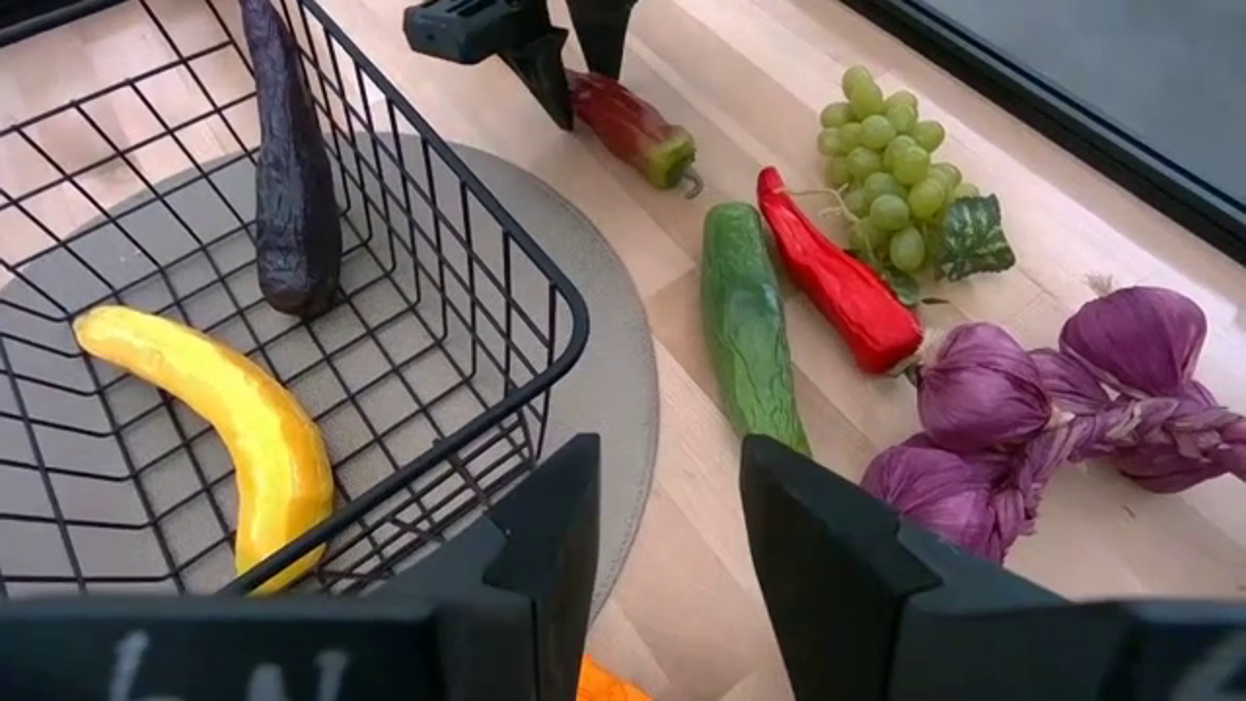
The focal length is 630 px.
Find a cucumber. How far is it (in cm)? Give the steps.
Pixel: (742, 302)
Edges: (705, 340), (786, 325)
Size in the image = sqrt((786 - 705)**2 + (340 - 325)**2) = 82 px
Actual size ~ 3.9 cm
Distance from the camera = focal length * actual size / size in the image = 630 * 3.9 / 82 = 30.0 cm
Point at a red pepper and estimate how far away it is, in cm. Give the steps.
Pixel: (845, 289)
Edges: (759, 174), (901, 360)
Size in the image = sqrt((901 - 759)**2 + (360 - 174)**2) = 234 px
Actual size ~ 12.3 cm
Distance from the camera = focal length * actual size / size in the image = 630 * 12.3 / 234 = 33.1 cm
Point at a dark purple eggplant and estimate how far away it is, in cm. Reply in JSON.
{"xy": [296, 207], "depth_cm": 30.6}
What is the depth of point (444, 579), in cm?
5.8
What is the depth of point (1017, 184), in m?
0.383
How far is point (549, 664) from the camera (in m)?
0.066
